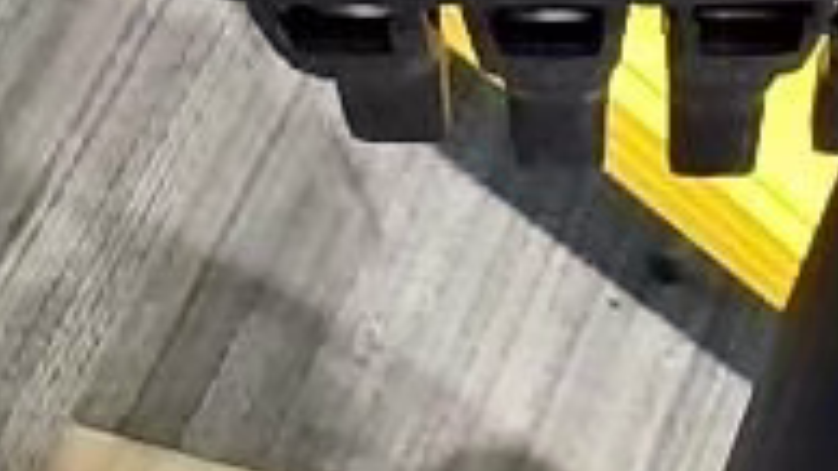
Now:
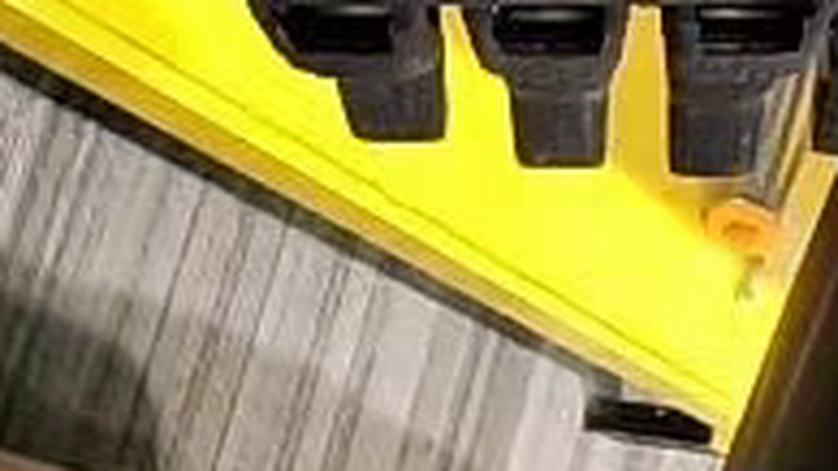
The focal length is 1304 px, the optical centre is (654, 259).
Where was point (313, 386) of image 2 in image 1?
out of view
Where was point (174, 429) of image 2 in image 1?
out of view
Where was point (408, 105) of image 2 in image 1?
on the gripper
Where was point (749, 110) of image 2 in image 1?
on the gripper
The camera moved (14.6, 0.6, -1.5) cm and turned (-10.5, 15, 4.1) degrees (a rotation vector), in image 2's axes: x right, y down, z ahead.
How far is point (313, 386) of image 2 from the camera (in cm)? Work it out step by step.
In image 1: out of view, so can't triangulate
Estimated depth: about 79.4 cm
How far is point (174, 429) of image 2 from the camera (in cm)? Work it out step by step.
In image 1: out of view, so can't triangulate
Estimated depth: about 72.4 cm
